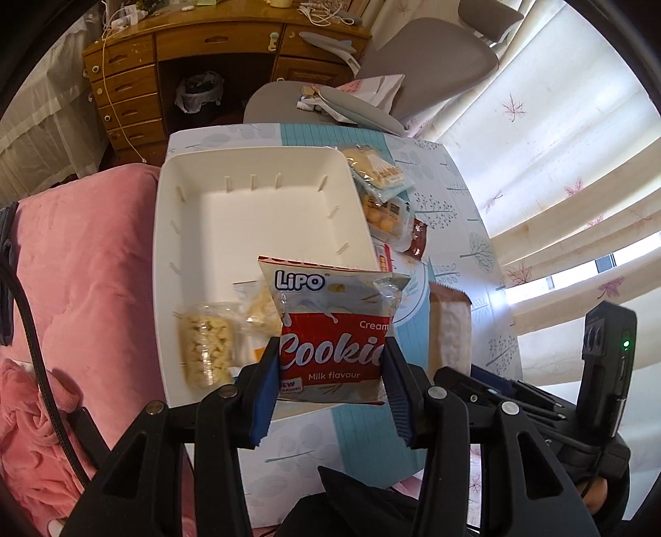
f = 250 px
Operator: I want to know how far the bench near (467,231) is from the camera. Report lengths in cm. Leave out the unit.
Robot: 50.0
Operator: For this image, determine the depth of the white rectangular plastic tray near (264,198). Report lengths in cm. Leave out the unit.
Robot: 36.9
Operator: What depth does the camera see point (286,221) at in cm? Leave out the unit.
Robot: 36.9
